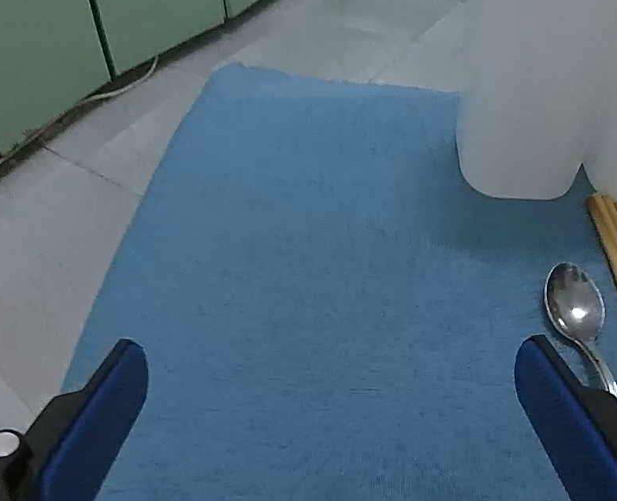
Input: How far is pixel column 448, row 482 from me, looking through this camera? [centimetres] Roughly is fine.
Output: The distance between the lens and pixel column 448, row 482 is 15cm.
Input: Pixel column 221, row 202 — depth? [centimetres] Roughly is fine.
Output: Pixel column 221, row 202 has a depth from the camera of 25cm.
Input: How far does the camera sit from pixel column 14, row 346? [centimetres] Roughly is fine.
Output: Pixel column 14, row 346 is at a depth of 79cm.
Input: What's the depth to pixel column 14, row 94? [centimetres] Roughly is fine.
Output: In camera coordinates, pixel column 14, row 94 has a depth of 105cm.
Input: How far off is pixel column 596, row 260 from whoever took this picture? [centimetres] Roughly is fine.
Output: The photo places pixel column 596, row 260 at a depth of 21cm.
Input: Identify whichever of pixel column 65, row 23 and pixel column 299, row 67 lies farther from the camera.
Output: Depth comparison of pixel column 65, row 23 and pixel column 299, row 67: the farther is pixel column 299, row 67.
